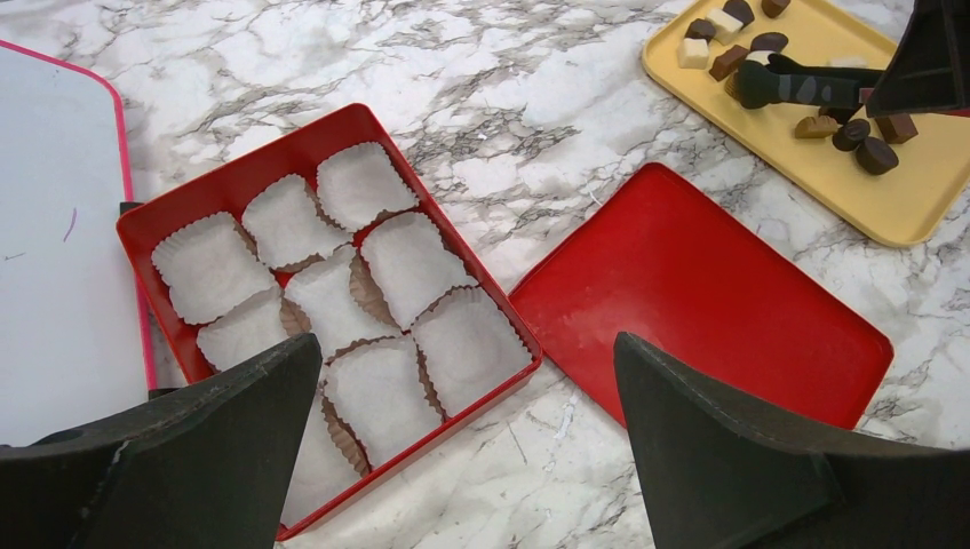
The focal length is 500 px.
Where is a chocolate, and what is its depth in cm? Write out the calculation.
Pixel: (877, 159)
Opposite edges: (861, 142), (889, 170)
Size in pixels = √((889 − 861)² + (170 − 142)²) = 40 px
Actual size ≈ 3.4 cm
Depth = focal length × actual size ÷ size in pixels = 500 × 3.4 ÷ 40 = 42.5 cm
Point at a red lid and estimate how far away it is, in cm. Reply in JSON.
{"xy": [661, 273], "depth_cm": 40.8}
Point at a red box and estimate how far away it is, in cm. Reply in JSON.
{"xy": [230, 185], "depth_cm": 37.9}
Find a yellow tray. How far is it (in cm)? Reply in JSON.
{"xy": [893, 205], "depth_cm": 44.4}
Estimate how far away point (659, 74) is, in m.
0.476
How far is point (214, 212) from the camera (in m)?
0.391
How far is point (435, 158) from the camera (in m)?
0.443
